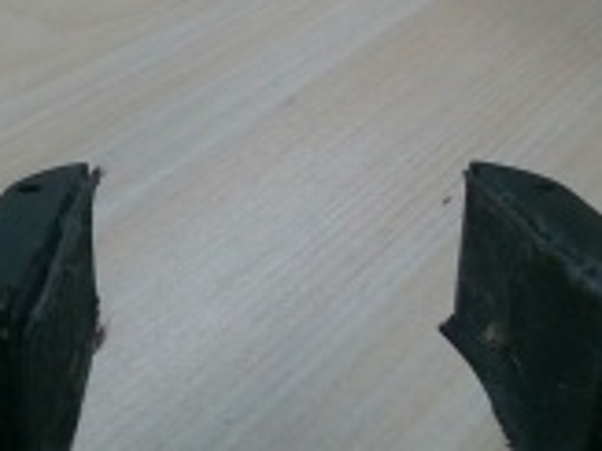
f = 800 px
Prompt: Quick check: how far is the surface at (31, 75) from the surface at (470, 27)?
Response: Approximately 118 millimetres.

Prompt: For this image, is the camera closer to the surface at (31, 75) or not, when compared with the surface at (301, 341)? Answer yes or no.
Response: No.

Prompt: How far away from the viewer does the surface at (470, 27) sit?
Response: Approximately 221 millimetres.

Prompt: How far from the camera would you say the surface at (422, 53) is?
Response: Approximately 213 millimetres.

